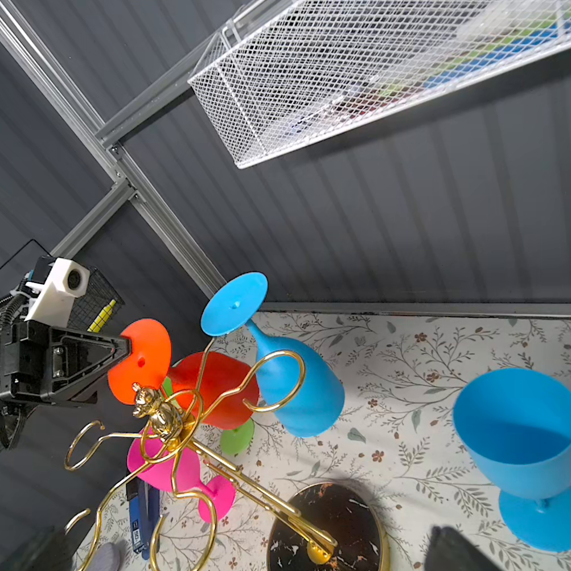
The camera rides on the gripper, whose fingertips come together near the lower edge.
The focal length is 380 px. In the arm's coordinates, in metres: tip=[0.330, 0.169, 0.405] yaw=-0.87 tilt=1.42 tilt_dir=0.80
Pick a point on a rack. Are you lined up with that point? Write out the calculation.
Rack: at (296, 78)
Spot straight below the gripper: below the image
Gap right in the image ≈ 0.074 m
Gap up in the image ≈ 0.379 m
Image right, in the arm's axes = (cos(yaw), sin(yaw)) = (cos(-0.87), sin(-0.87)) = (0.645, -0.764)
Image up, in the arm's axes = (-sin(yaw), cos(yaw)) = (0.764, 0.645)
Move = gap right × image right + gap up × image up = 0.074 × (0.645, -0.764) + 0.379 × (0.764, 0.645) = (0.337, 0.188) m
New position = tip + move = (0.330, 0.169) + (0.337, 0.188) = (0.667, 0.357) m
Distance to move = √(0.337² + 0.188²) = 0.386 m
Lined up (within 0.02 m)? 0.386 ≥ 0.02, so no
